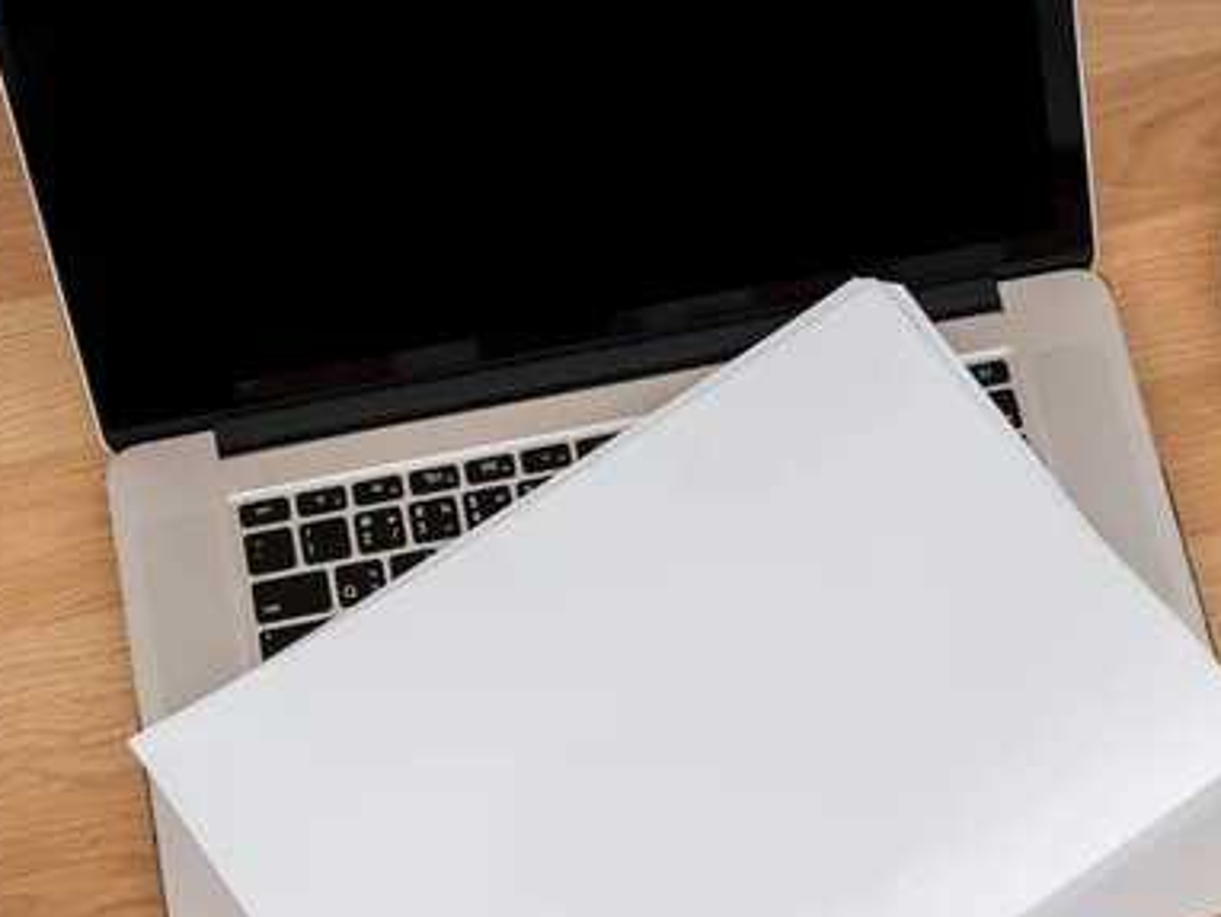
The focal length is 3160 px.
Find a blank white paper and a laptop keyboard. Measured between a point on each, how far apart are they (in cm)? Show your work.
Blank white paper: pixel (692, 762), depth ≈ 106.4 cm
Laptop keyboard: pixel (410, 522), depth ≈ 110.7 cm
Gap across the image ≈ 13.0 cm
Depth gap = 110.7 − 106.4 = 4.3 cm
Distance = √(gap across the image² + depth gap²) = √(13.0² + 4.3²) = 13.7 cm
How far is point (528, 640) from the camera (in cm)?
107.9
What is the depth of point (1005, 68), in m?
1.071
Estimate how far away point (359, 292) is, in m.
1.090
